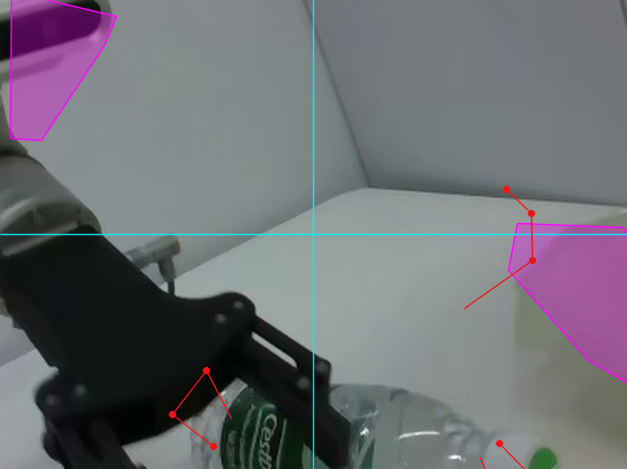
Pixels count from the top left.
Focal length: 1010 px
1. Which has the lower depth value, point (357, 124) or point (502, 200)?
point (502, 200)
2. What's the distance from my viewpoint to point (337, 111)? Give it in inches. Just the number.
39.7
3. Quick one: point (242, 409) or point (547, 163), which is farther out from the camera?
point (547, 163)
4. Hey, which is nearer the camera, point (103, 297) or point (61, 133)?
point (103, 297)
